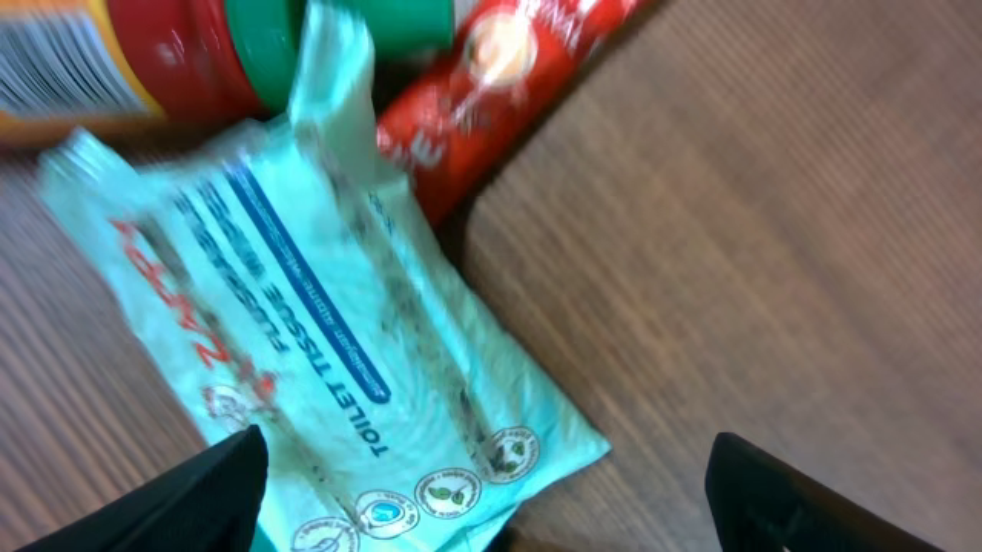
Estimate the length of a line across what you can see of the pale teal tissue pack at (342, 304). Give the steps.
Actual size ≈ 6.0 cm
Opposite edges: (179, 399), (439, 249)
Size in the image = √((439 - 179)² + (399 - 249)²) = 300 px
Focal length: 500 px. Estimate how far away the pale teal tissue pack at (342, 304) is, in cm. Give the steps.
Depth = focal length × actual size / size in the image = 500 × 6.0 / 300 = 10.0 cm
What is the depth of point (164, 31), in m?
0.094
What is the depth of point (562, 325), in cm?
13.0
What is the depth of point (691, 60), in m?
0.121
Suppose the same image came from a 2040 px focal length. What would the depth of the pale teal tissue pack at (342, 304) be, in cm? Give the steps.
Depth = focal length × actual size / size in the image = 2040 × 6.0 / 300 = 40.8 cm
